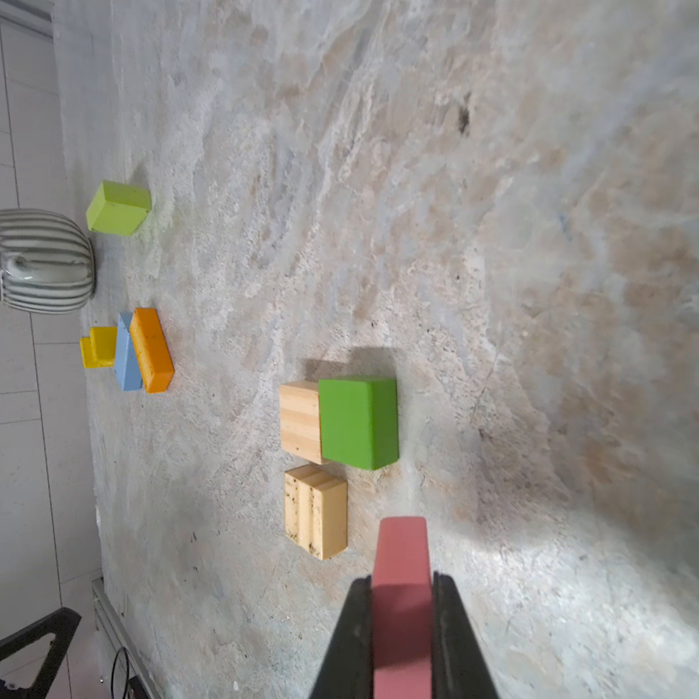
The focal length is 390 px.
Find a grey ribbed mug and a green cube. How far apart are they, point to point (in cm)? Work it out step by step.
Grey ribbed mug: pixel (41, 251), depth ≈ 38.6 cm
Green cube: pixel (356, 399), depth ≈ 14.3 cm
Gap across the image ≈ 36.0 cm
Depth gap = 38.6 − 14.3 = 24.3 cm
Total distance = √(gap across the image² + depth gap²) = √(36.0² + 24.3²) = 43.4 cm
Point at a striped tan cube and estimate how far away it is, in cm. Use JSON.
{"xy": [313, 489], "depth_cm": 16.7}
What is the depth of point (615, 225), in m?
0.10
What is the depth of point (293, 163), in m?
0.18
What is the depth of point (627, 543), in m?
0.10
